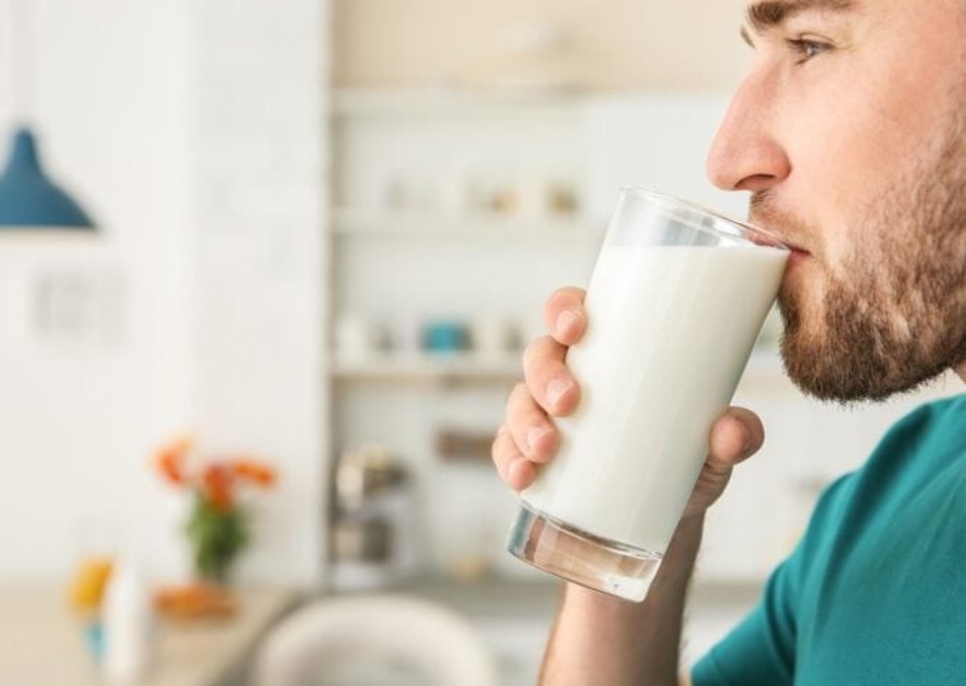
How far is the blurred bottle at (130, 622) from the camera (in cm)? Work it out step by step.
Edges: (126, 560), (126, 683)
True size ≈ 26.6 cm
Size in pixels = 683 - 560 = 123 px
Focal length ≈ 1120 px
Distance from the camera = focal length · true size / size in pixels = 1120 · 26.6 / 123 = 242.2 cm
